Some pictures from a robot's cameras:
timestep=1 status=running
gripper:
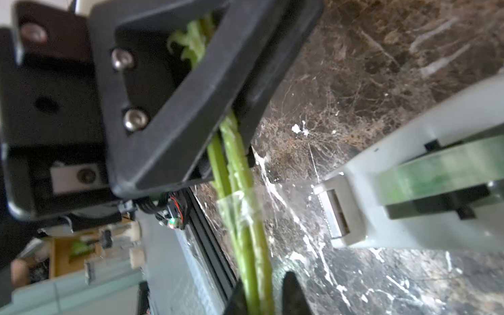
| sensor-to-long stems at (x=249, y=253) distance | 7.6 centimeters |
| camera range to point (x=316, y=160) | 19.1 centimeters |
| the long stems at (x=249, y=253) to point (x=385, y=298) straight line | 13.4 centimeters |
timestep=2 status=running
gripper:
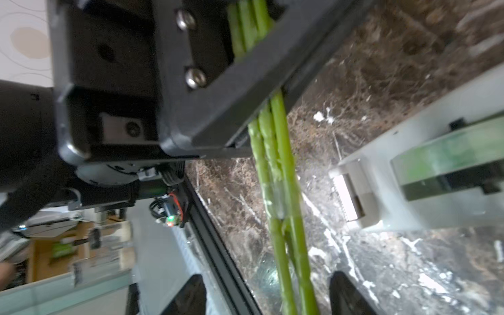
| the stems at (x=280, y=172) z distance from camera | 8.2 centimeters |
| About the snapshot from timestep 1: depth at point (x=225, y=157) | 8.3 centimeters |
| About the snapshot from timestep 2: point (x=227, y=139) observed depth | 9.1 centimeters |
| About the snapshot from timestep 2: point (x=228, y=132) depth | 8.8 centimeters |
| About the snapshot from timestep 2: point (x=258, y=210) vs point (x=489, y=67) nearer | point (x=489, y=67) |
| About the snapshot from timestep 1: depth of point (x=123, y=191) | 8.4 centimeters |
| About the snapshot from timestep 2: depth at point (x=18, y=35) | 48.0 centimeters |
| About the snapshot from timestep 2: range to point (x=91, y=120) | 8.1 centimeters |
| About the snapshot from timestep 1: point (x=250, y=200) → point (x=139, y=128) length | 4.4 centimeters |
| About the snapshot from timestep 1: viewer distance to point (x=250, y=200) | 7.7 centimeters |
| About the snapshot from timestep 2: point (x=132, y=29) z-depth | 9.0 centimeters |
